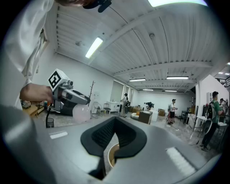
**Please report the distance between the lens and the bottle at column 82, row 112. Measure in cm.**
I'd say 18.2 centimetres.

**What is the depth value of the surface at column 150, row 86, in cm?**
Roughly 507.6 centimetres.

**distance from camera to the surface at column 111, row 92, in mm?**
I'd estimate 4180 millimetres.

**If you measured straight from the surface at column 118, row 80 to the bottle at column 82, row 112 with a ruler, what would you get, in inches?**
~182.3 inches

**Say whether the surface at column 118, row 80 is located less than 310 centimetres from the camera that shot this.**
No

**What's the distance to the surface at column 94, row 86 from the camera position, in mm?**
Its depth is about 3232 millimetres.

